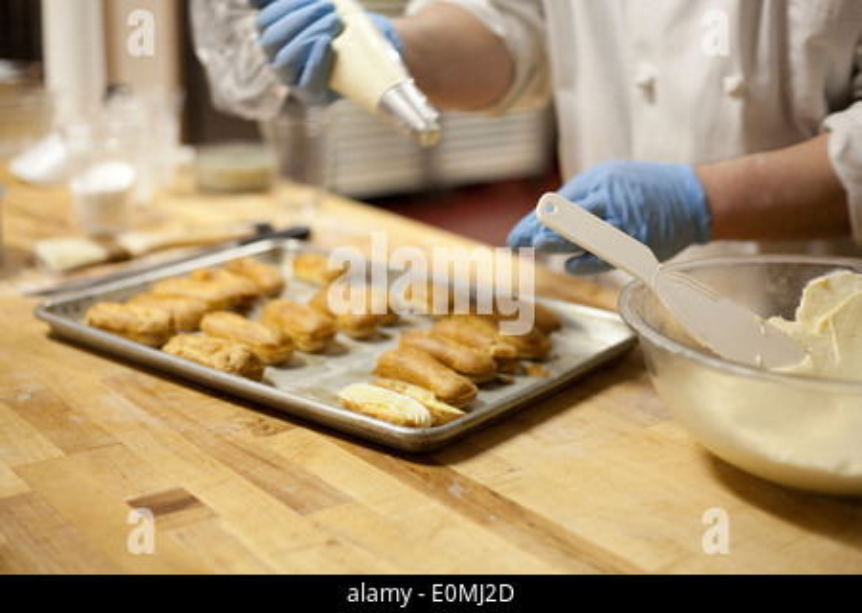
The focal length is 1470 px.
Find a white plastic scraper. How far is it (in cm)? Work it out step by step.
Location: (677, 290)
Opposite edges: (541, 202), (790, 364)
Apparent size = sqrt((790 - 541)^2 + (364 - 202)^2) = 297 px
Physical size: about 23.4 cm
Distance = focal length * physical size / apparent size = 1470 * 23.4 / 297 = 115.8 cm
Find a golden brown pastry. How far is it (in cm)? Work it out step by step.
Location: (426, 376)
Opposite edges: (382, 357), (476, 395)
Apparent size = sqrt((476 - 382)^2 + (395 - 357)^2) = 101 px
Physical size: about 8.7 cm
Distance = focal length * physical size / apparent size = 1470 * 8.7 / 101 = 126.6 cm
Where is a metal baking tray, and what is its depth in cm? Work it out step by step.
Location: (347, 355)
Opposite edges: (37, 315), (629, 349)
Apparent size = sqrt((629 - 37)^2 + (349 - 315)^2) = 593 px
Physical size: about 53.3 cm
Distance = focal length * physical size / apparent size = 1470 * 53.3 / 593 = 132.1 cm
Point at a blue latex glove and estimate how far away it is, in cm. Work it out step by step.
Location: (629, 209)
Opposite edges: (510, 234), (705, 198)
Apparent size = sqrt((705 - 510)^2 + (234 - 198)^2) = 198 px
Physical size: about 18.6 cm
Distance = focal length * physical size / apparent size = 1470 * 18.6 / 198 = 138.1 cm
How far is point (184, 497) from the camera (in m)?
1.105
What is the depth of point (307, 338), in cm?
135.9
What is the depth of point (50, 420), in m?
1.228
